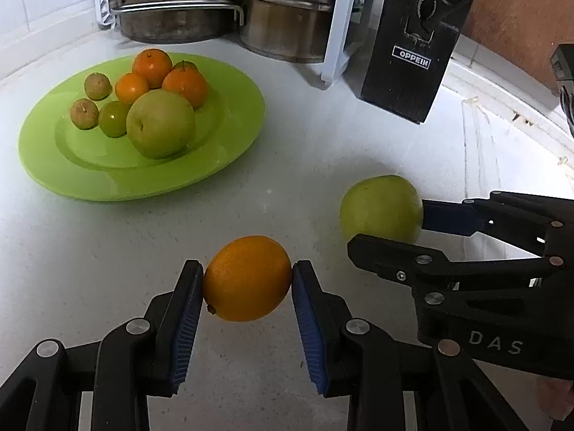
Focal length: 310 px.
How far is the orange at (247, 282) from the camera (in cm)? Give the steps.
Physical size ≈ 3.2 cm
Endpoints: (247, 236), (247, 321)
Size in pixels = 321 - 236 = 85 px
Depth = focal length · physical size / size in pixels = 310 · 3.2 / 85 = 11.7 cm
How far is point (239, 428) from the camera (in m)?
0.111
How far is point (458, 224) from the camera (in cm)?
14.9
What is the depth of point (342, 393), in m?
0.062
